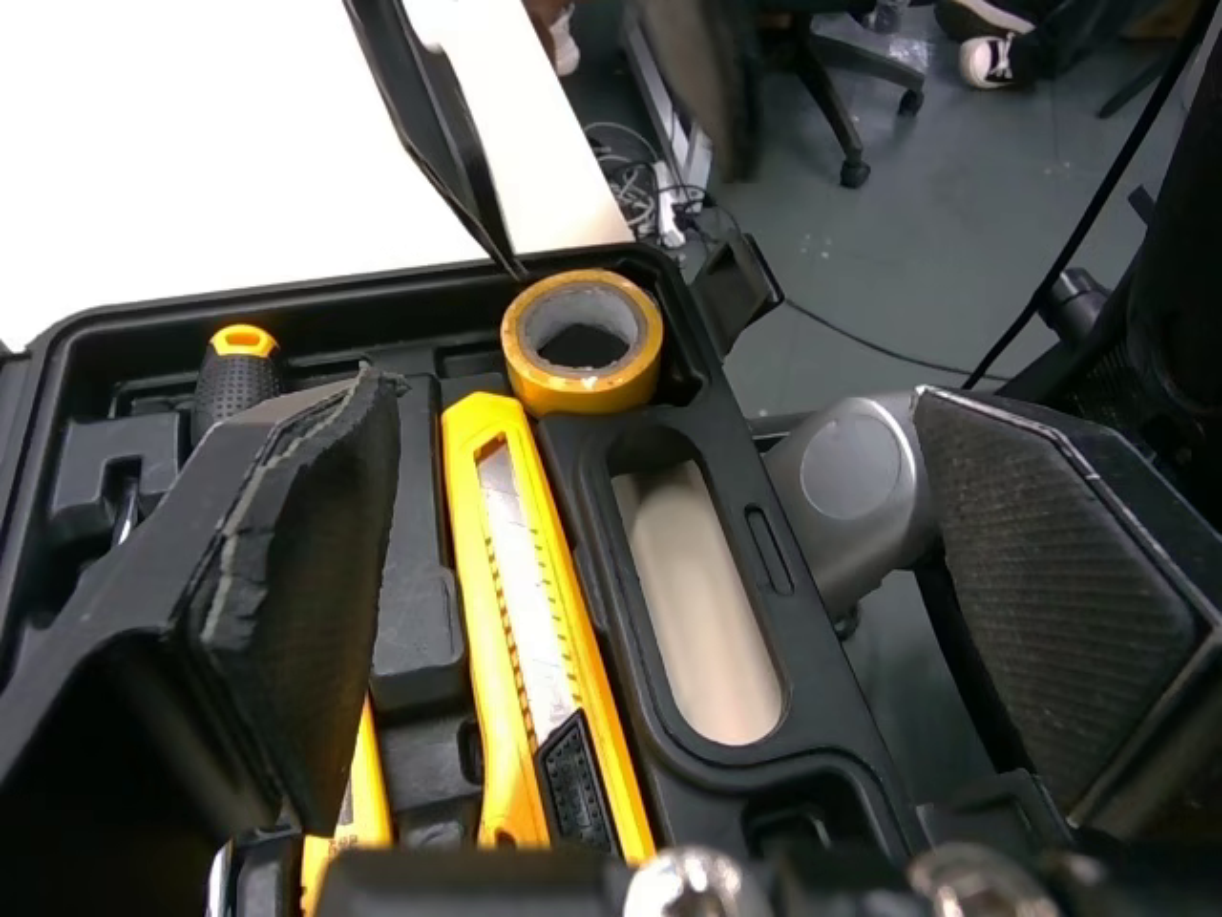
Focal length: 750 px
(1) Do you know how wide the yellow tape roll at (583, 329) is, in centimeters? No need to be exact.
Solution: 5 cm.
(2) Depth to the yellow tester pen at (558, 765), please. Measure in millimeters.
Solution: 169 mm.
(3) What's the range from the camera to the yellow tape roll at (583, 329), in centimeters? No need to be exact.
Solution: 24 cm.
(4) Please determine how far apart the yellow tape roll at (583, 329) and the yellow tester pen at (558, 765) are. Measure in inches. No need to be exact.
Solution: 5 in.
